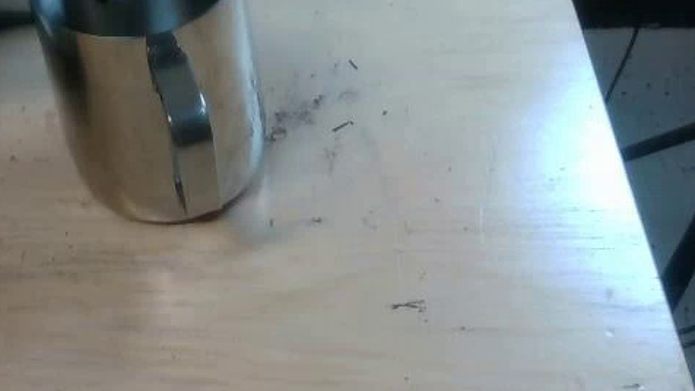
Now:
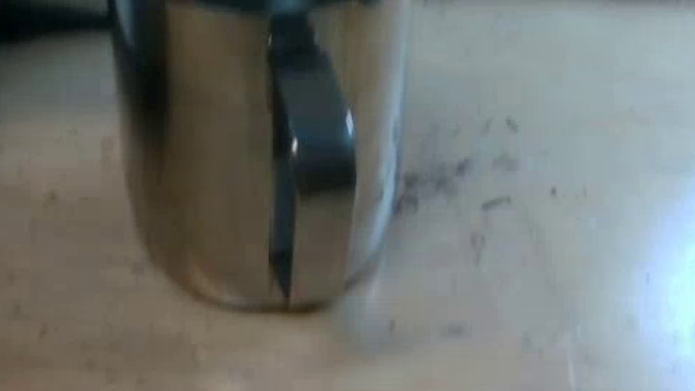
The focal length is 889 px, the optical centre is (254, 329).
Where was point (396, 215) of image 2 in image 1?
[269, 143]
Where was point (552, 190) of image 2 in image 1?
[384, 112]
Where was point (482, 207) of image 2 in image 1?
[333, 130]
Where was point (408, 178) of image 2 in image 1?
[278, 115]
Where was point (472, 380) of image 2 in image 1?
[328, 253]
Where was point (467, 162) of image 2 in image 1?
[321, 97]
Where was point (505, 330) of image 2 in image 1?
[351, 216]
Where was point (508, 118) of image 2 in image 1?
[350, 61]
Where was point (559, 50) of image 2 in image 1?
[388, 2]
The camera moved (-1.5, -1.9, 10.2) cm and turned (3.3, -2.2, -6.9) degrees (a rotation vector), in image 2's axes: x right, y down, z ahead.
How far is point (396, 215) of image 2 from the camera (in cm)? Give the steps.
In image 1: (269, 143)
Lens distortion: small
With the camera's turn undone = (269, 143) rotated by (-3.3, 2.2, 6.9) degrees = (322, 201)
Disparity in x = 322 - 396 = -74 px
Pixels from centre = 322 - 254 = 68 px
Depth = (focal length × move right - pixels from centre × move ahead) / disparity = (889 × (-1.5) - 68 × 10.2) / (-74) = (-1333.5 - 693.6) / (-74) = -2027.1 / (-74) = 27.4 cm
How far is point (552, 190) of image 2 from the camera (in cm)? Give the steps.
In image 1: (384, 112)
Lens distortion: small
With the camera's turn undone = (384, 112) rotated by (-3.3, 2.2, 6.9) degrees = (439, 183)
Disparity in x = 439 - 552 = -113 px
Pixels from centre = 439 - 254 = 185 px
Depth = (focal length × move right - pixels from centre × move ahead) / disparity = (889 × (-1.5) - 185 × 10.2) / (-113) = (-1333.5 - 1887) / (-113) = -3220.5 / (-113) = 28.5 cm
